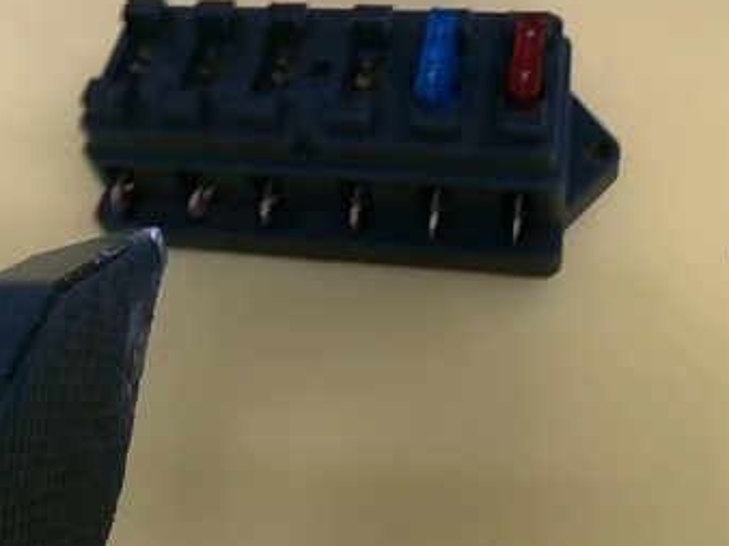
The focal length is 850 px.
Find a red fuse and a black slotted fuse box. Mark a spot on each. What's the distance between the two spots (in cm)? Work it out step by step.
Red fuse: pixel (531, 31), depth ≈ 15.3 cm
Black slotted fuse box: pixel (367, 134), depth ≈ 15.0 cm
Offset across the image ≈ 3.5 cm
Depth offset = 15.3 − 15.0 = 0.3 cm
Straight-line distance = √(offset across the image² + depth offset²) = √(3.5² + 0.3²) = 3.5 cm
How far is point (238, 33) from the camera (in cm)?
16.8
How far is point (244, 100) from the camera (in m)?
0.154
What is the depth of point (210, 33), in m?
0.168
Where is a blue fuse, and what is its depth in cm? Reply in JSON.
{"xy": [434, 85], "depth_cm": 14.9}
